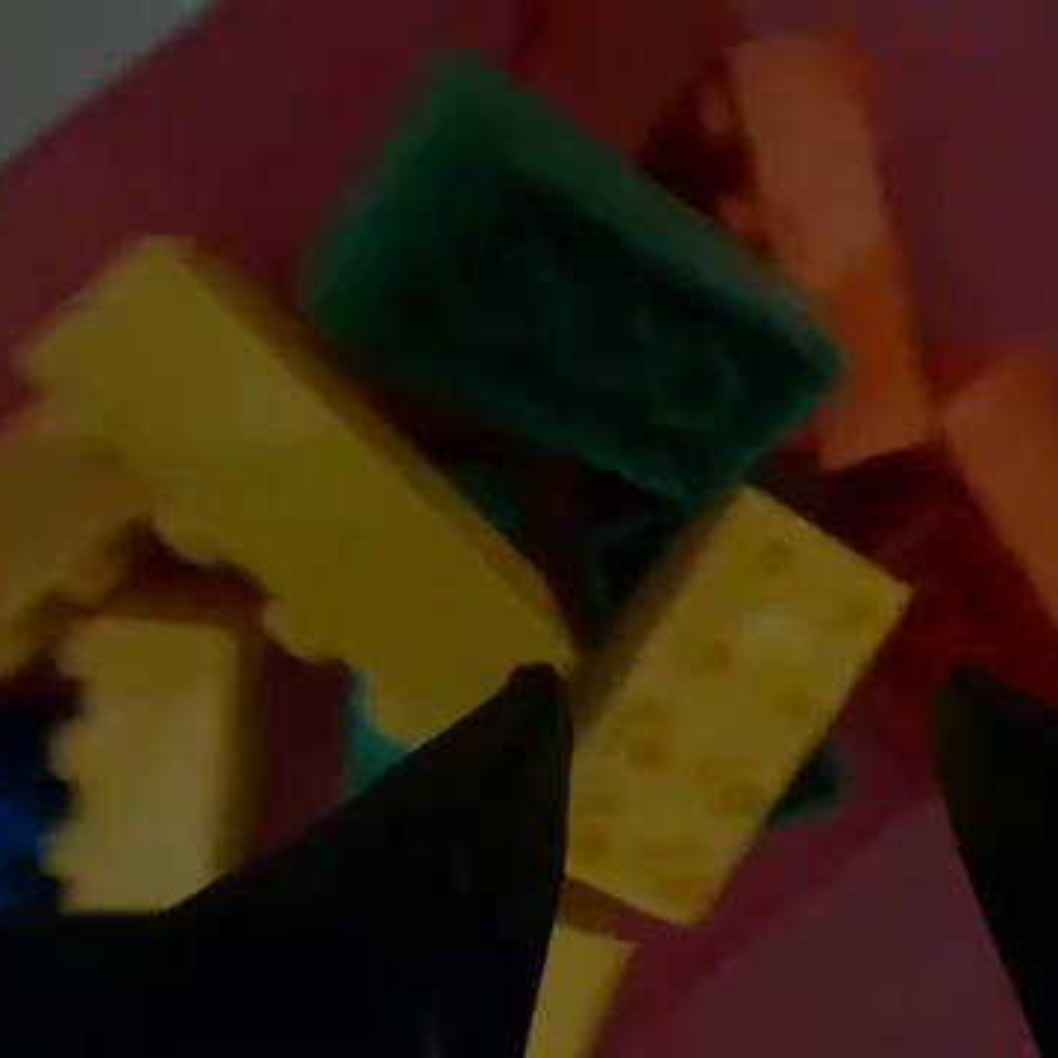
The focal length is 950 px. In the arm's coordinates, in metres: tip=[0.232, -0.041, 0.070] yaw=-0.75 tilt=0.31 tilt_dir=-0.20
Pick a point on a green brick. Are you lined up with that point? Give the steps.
Green brick: pixel (565, 280)
Spot straight below the gripper: (690, 631)
Error right in the picture ≈ -0.020 m
Error up in the picture ≈ 0.047 m
Picture right, in the arm's axes = (cos(yaw), sin(yaw)) = (cos(-0.75), sin(-0.75)) = (0.732, -0.682)
Picture up, in the arm's axes = (-sin(yaw), cos(yaw)) = (0.682, 0.732)
Move = error right * picture right + error up * picture up = -0.020 * (0.732, -0.682) + 0.047 * (0.682, 0.732) = (0.017, 0.048) m
Target = tip + move = (0.232, -0.041) + (0.017, 0.048) = (0.249, 0.007) m
Length of the move = sqrt(0.017^2 + 0.048^2) = 0.051 m
Lined up (within 0.02 m)? 0.051 >= 0.02, so no
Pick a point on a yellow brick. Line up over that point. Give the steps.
Yellow brick: pixel (721, 706)
Spot straight below the gripper: (690, 631)
Error right in the picture ≈ 0.005 m
Error up in the picture ≈ -0.013 m
Picture right, in the arm's axes = (cos(yaw), sin(yaw)) = (cos(-0.75), sin(-0.75)) = (0.732, -0.682)
Picture up, in the arm's axes = (-sin(yaw), cos(yaw)) = (0.682, 0.732)
Move = error right * picture right + error up * picture up = 0.005 * (0.732, -0.682) + (-0.013) * (0.682, 0.732) = (-0.005, -0.013) m
Target = tip + move = (0.232, -0.041) + (-0.005, -0.013) = (0.227, -0.054) m
Length of the move = sqrt((-0.005)^2 + (-0.013)^2) = 0.014 m
Lined up to begin with (within 0.02 m)? 0.014 < 0.02, so yes
